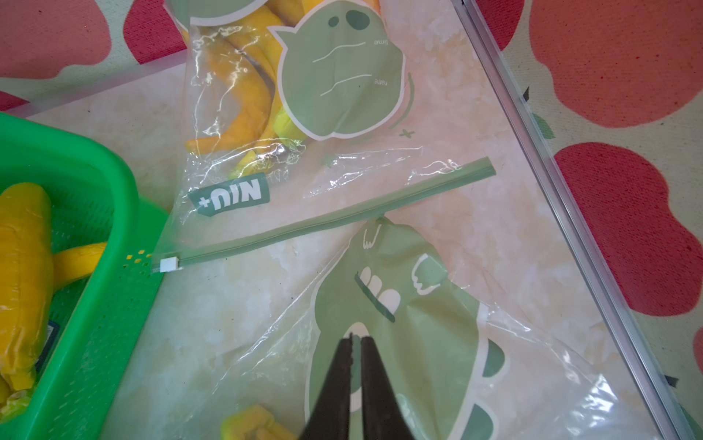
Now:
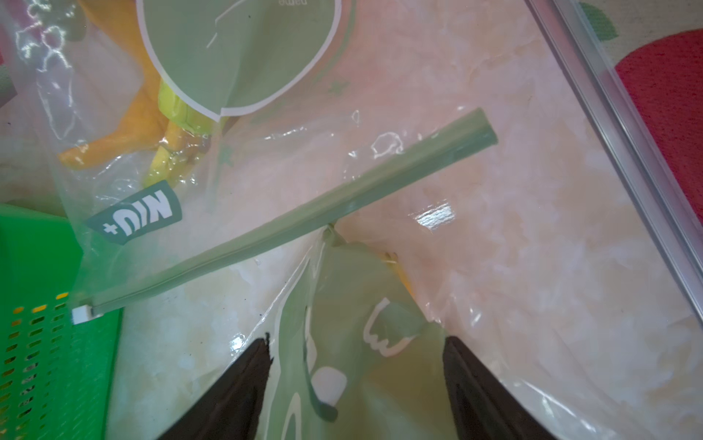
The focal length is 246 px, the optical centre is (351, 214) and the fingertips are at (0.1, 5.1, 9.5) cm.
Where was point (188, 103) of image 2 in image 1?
[296, 125]
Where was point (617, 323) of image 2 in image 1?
[558, 323]
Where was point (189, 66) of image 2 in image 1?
[304, 103]
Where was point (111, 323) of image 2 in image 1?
[152, 293]
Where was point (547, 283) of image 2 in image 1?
[513, 291]
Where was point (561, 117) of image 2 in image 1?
[522, 180]
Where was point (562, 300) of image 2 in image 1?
[523, 304]
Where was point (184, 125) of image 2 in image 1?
[284, 139]
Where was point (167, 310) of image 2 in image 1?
[204, 288]
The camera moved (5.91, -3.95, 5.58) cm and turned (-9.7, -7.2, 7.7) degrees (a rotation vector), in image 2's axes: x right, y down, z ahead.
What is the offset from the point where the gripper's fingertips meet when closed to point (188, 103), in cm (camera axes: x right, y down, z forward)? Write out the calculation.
Match in image 1: (296, 125)
Lens distortion: small
Without the rotation = (296, 125) rotated by (9.7, 7.2, -7.7) degrees = (310, 84)
Parallax in x = 310 - 188 = 122 px
Pixels from centre = 310 - 351 = -41 px
Depth = (focal length · move right - pixels from centre · move ahead) / parallax = (246 · 5.91 - (-41) · 5.58) / 122 = (1453.86 - (-228.78)) / 122 = 1682.64 / 122 = 13.8 cm
Right of the camera ≈ -9.1 cm
Down from the camera ≈ -5.8 cm
Offset = (right, down, depth) - fingertips = (-9.1, -5.8, 13.8) - (0.1, 5.1, 9.5) = (-9.2, -10.9, 4.3) cm
Between the fingers? no
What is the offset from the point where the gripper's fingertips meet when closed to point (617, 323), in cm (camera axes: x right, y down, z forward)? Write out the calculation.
Match in image 1: (558, 323)
Lens distortion: small
Without the rotation = (558, 323) rotated by (9.7, 7.2, -7.7) degrees = (615, 255)
Parallax in y = 255 - 323 = -68 px
Pixels from centre = 255 - 214 = 41 px
Depth = (focal length · move down - pixels from centre · move ahead) / parallax = (246 · (-3.95) - 41 · 5.58) / (-68) = (-971.7 - 228.78) / (-68) = -1200.48 / (-68) = 17.7 cm
Right of the camera ≈ 19.2 cm
Down from the camera ≈ 7.3 cm
Offset = (right, down, depth) - fingertips = (19.2, 7.3, 17.7) - (0.1, 5.1, 9.5) = (19.1, 2.2, 8.2) cm
Between the fingers? no
